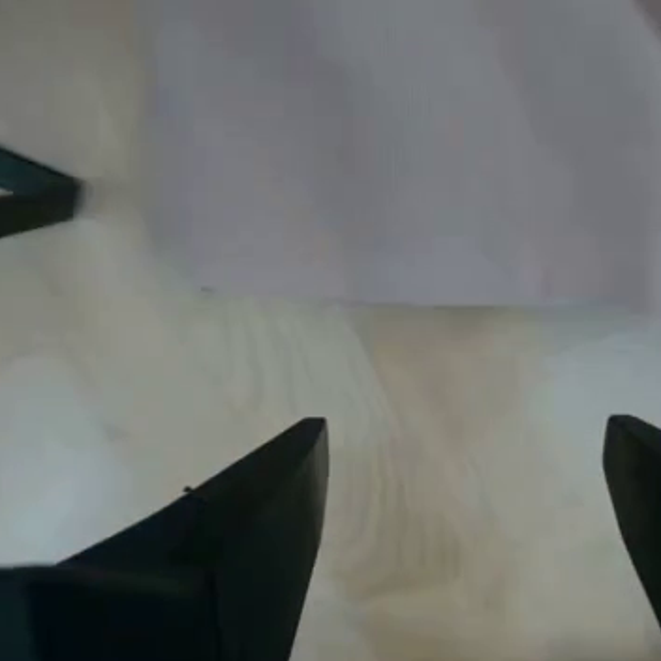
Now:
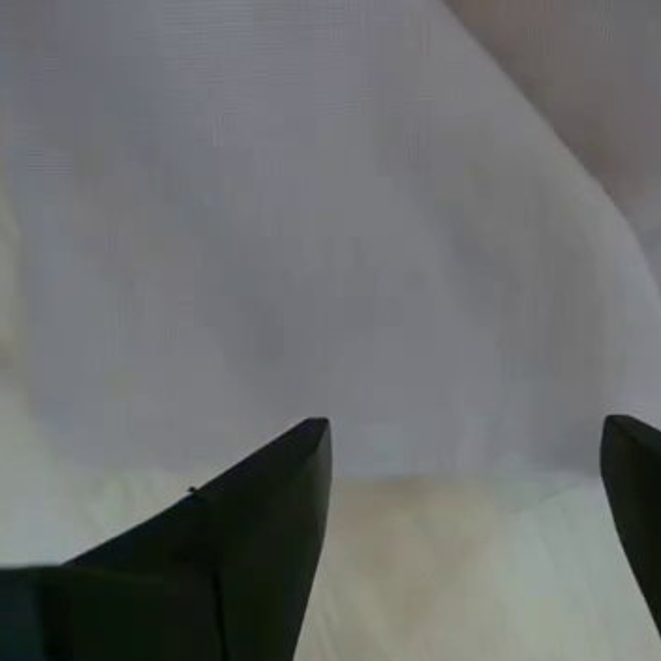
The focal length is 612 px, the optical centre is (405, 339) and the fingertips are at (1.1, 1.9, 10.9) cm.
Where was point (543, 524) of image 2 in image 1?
[596, 360]
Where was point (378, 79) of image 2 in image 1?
out of view
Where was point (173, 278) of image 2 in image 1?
[276, 122]
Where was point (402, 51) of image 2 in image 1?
out of view
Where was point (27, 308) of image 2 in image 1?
[145, 148]
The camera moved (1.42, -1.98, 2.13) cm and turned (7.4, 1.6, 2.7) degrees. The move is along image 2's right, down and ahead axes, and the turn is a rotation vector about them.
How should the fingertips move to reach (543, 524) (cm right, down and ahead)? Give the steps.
Match in image 1: (596, 360)
Lens distortion: small
Without the rotation = (596, 360) rotated by (-7.4, -1.6, -2.7) degrees = (582, 431)
Disparity in y = 431 − 524 = -93 px
Pixels from centre = 431 − 339 = 92 px
Depth = (focal length × move down − pixels from centre × move ahead) ÷ disparity = (612 × (-1.98) − 92 × 2.13) ÷ (-93) = (-1211.76 − 195.96) ÷ (-93) = -1407.72 ÷ (-93) = 15.1 cm
Right of the camera = (x − centre x) × depth ÷ focal length = (543 − 405) × 15.1 ÷ 612 = 3.4 cm
Down from the camera = (y − centre y) × depth ÷ focal length = (524 − 339) × 15.1 ÷ 612 = 4.6 cm
Offset = (right, down, depth) − fingertips = (3.4, 4.6, 15.1) − (1.1, 1.9, 10.9) = (2.3, 2.7, 4.2) cm
Between the fingers? no
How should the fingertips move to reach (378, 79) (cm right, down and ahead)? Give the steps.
Match in image 1: out of view, so can't triangulate
Depth ≈ 12.5 cm
Right of the camera = (x − centre x) × depth ÷ focal length = (378 − 405) × 12.5 ÷ 612 = -0.6 cm
Down from the camera = (y − centre y) × depth ÷ focal length = (79 − 339) × 12.5 ÷ 612 = -5.3 cm
Offset = (right, down, depth) − fingertips = (-0.6, -5.3, 12.5) − (1.1, 1.9, 10.9) = (-1.7, -7.2, 1.6) cm
Between the fingers? no
